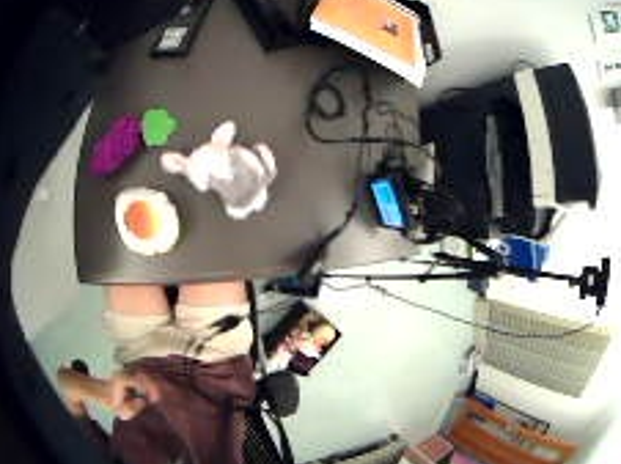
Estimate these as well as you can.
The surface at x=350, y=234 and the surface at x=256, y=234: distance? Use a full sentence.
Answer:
In the real scene, the surface at x=350, y=234 and the surface at x=256, y=234 are separated by 0.203 meters, point to point.
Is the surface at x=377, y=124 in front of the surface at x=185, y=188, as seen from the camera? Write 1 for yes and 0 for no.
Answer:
0
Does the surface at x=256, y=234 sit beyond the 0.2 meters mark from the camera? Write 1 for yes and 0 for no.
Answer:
1
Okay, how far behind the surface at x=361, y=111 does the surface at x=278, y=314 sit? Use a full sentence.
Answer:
The front-to-back separation from the surface at x=361, y=111 back to the surface at x=278, y=314 is 0.766 meters.
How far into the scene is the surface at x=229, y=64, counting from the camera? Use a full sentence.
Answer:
From where the picture was taken, the surface at x=229, y=64 is about 0.331 meters away.
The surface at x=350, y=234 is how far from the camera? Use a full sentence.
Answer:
The z-distance from the camera to the surface at x=350, y=234 is 0.465 meters.
